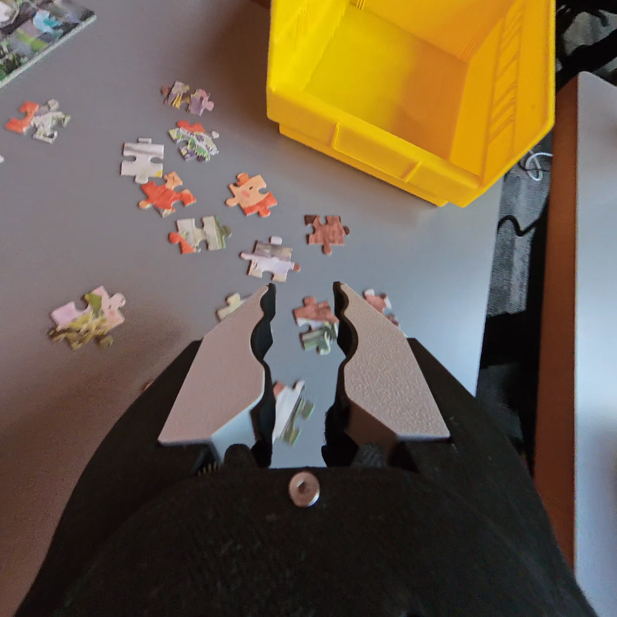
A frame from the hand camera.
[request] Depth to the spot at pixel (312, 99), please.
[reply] 21.6 centimeters.
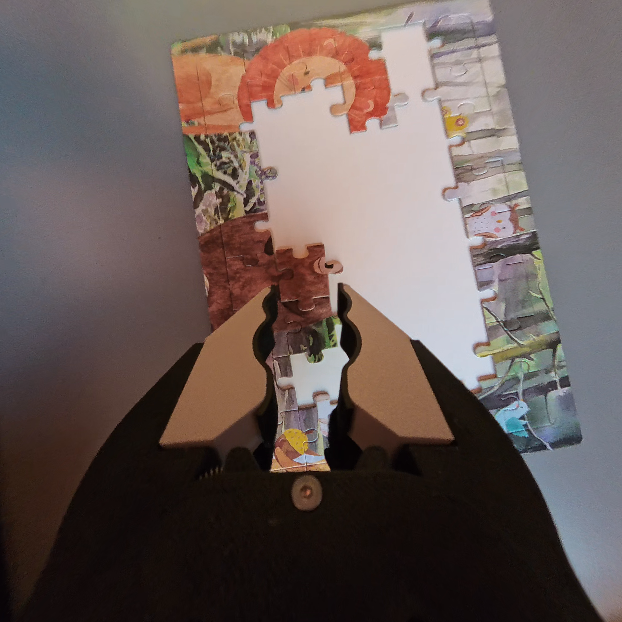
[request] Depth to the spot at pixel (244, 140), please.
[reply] 17.4 centimeters.
